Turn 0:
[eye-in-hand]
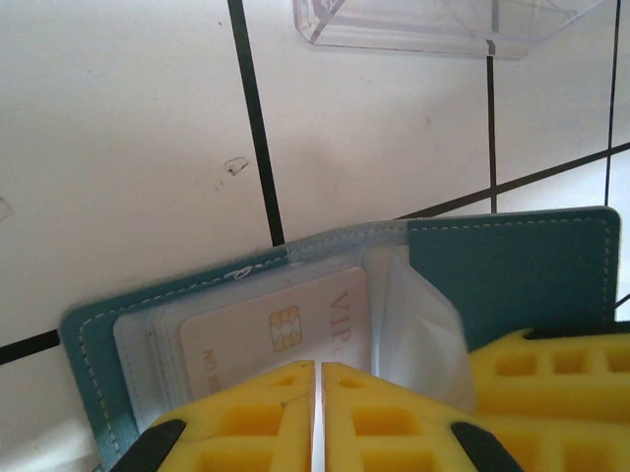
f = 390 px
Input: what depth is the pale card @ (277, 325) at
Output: Around 10.3 centimeters
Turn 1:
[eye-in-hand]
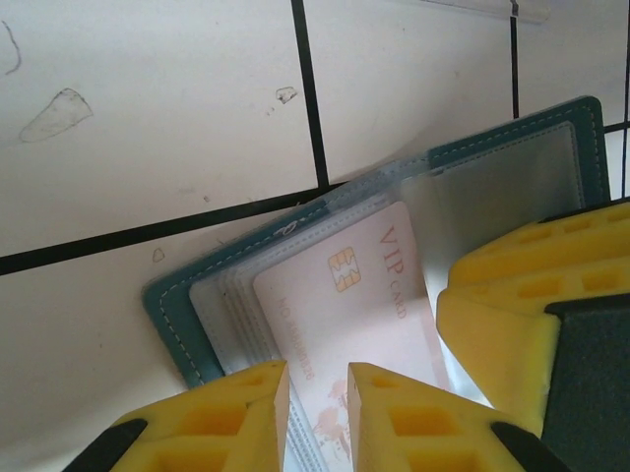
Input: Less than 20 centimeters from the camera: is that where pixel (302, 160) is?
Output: Yep
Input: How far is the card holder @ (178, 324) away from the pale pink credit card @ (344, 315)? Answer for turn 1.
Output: Around 4.7 centimeters
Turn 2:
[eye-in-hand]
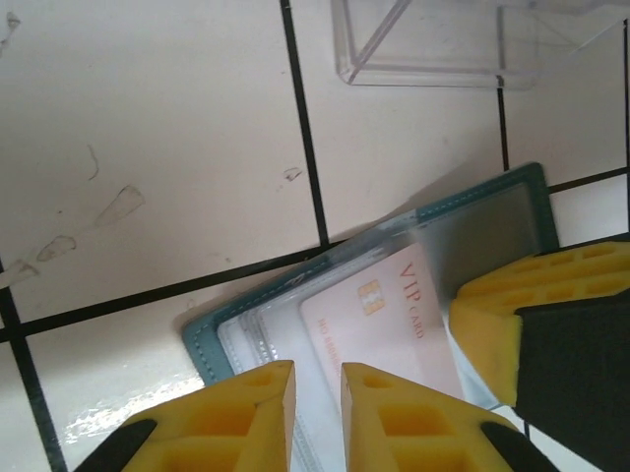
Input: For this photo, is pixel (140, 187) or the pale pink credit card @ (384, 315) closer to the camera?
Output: Pixel (140, 187)
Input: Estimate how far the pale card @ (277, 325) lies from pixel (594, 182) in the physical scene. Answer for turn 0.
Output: Around 19.6 centimeters
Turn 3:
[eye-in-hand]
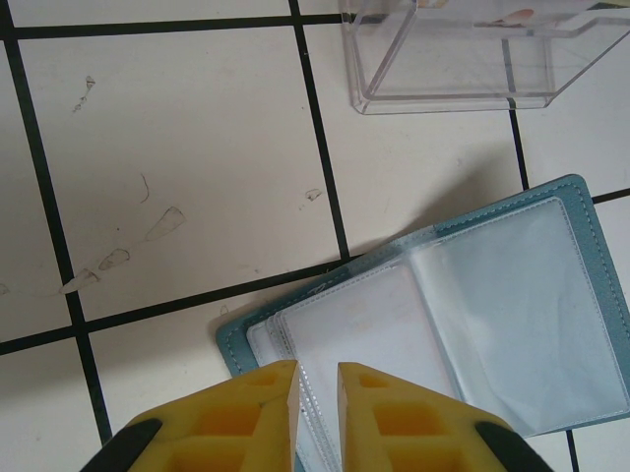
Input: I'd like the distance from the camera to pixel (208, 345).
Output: Around 14.4 centimeters
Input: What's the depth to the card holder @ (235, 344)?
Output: Around 14.2 centimeters
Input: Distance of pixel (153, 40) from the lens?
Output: Around 14.0 centimeters
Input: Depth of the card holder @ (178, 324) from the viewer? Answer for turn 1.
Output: Around 10.0 centimeters
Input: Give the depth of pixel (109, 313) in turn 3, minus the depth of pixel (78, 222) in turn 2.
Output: 2.1 centimeters
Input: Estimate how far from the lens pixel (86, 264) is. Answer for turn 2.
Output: Around 11.5 centimeters
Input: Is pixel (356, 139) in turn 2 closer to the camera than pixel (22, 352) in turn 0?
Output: Nope
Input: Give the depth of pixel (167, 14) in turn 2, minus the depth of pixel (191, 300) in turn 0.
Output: 2.2 centimeters
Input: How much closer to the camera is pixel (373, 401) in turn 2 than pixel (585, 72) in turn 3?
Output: 12.7 centimeters
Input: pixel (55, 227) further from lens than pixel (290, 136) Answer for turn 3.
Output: Nope
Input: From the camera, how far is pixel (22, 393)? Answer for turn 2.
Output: Around 11.2 centimeters
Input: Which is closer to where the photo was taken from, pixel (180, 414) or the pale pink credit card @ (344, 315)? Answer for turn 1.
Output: Pixel (180, 414)
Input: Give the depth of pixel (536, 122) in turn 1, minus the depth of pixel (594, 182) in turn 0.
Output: -7.6 centimeters
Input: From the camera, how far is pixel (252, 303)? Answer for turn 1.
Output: Around 10.3 centimeters
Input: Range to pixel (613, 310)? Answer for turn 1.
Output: Around 7.3 centimeters
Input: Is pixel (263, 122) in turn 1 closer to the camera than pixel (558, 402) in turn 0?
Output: Nope
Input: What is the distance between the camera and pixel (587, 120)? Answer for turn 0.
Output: Around 19.1 centimeters
